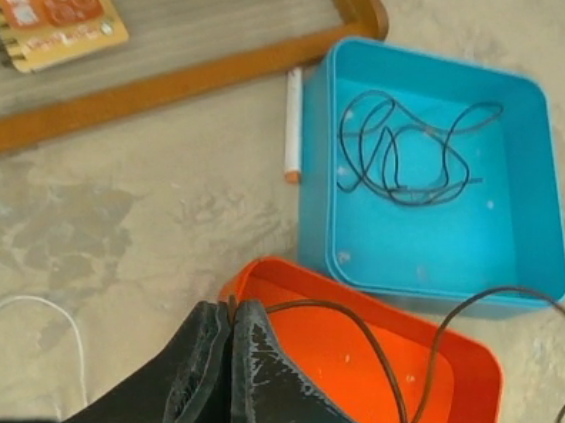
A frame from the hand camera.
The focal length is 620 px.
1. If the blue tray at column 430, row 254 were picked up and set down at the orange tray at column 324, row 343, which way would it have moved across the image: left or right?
left
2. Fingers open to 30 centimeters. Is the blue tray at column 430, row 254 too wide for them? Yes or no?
no
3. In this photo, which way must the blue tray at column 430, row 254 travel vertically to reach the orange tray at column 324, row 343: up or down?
down
